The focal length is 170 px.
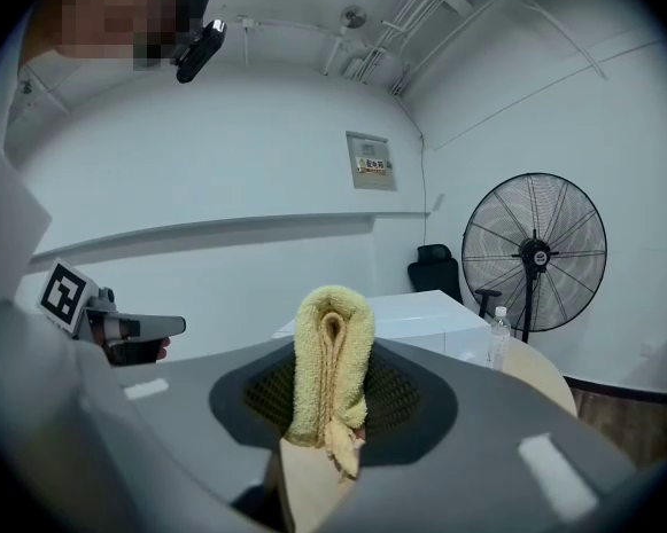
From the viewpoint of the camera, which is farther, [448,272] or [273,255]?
[448,272]

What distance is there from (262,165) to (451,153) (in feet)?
5.46

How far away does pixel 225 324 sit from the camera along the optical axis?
3.777 feet

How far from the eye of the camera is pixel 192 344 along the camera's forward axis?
1059 mm

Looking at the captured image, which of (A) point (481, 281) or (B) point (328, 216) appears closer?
(A) point (481, 281)

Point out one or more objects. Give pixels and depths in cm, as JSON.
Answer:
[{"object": "microwave", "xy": [412, 315], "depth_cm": 38.4}, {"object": "cloth", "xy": [332, 361], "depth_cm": 8.4}]

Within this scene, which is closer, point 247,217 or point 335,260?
point 247,217

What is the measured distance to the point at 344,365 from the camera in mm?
82

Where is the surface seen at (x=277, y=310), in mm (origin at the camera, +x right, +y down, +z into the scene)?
(-425, 333, 1275)

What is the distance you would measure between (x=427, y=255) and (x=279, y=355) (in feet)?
5.35

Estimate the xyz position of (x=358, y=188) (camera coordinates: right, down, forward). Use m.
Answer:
(0.204, -0.632, 1.318)

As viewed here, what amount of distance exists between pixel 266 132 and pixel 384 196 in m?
1.08

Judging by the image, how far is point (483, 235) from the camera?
71.5cm

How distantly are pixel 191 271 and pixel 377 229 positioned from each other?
1.50 metres

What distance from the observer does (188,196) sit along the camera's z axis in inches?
36.23

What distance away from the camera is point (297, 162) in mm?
1150

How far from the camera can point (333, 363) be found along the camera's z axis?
8.4 cm

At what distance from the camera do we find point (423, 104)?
1313 millimetres
